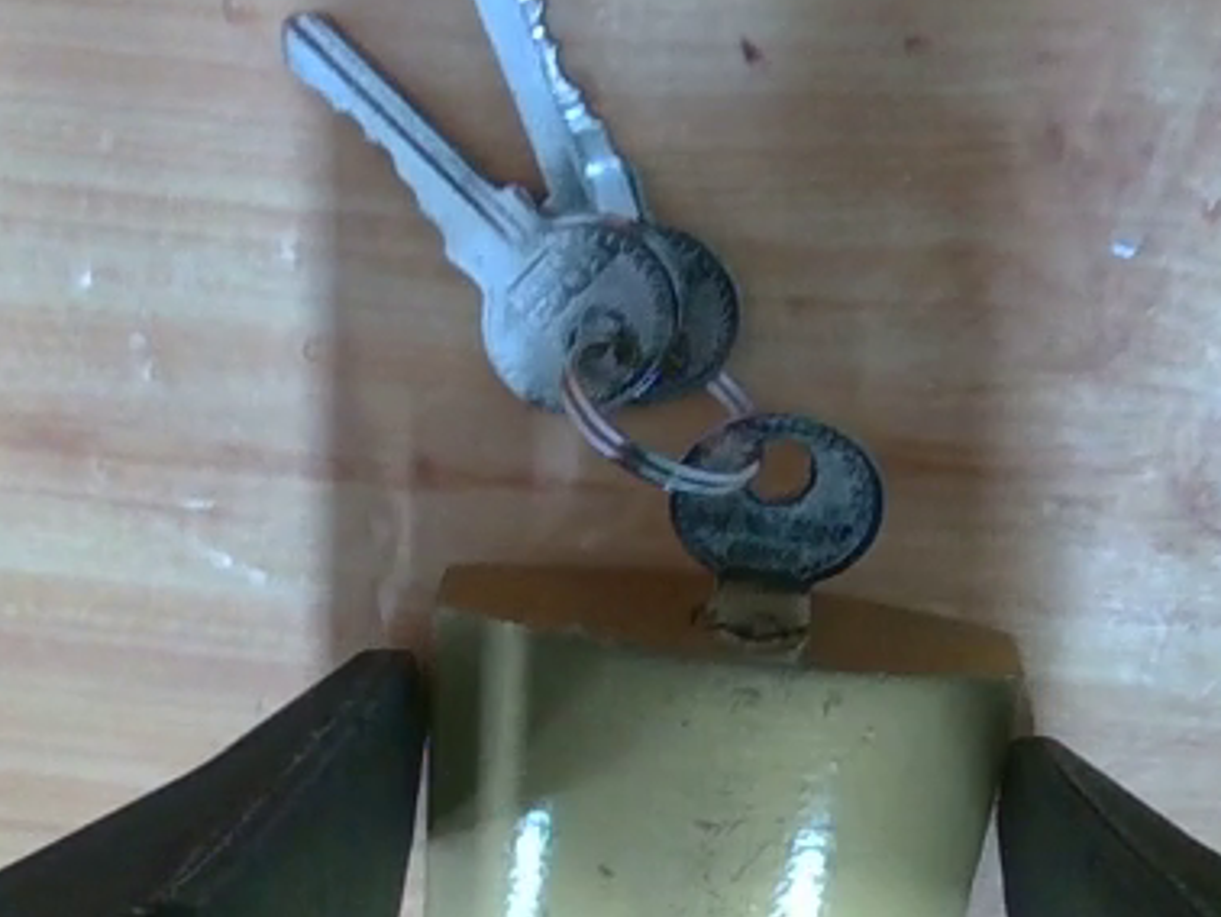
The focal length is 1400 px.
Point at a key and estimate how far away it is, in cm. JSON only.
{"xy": [570, 276], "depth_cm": 12.7}
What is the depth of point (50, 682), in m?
0.150
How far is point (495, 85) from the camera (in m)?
0.121
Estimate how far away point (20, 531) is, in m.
0.142
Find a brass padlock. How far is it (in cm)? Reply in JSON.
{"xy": [721, 744], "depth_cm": 12.5}
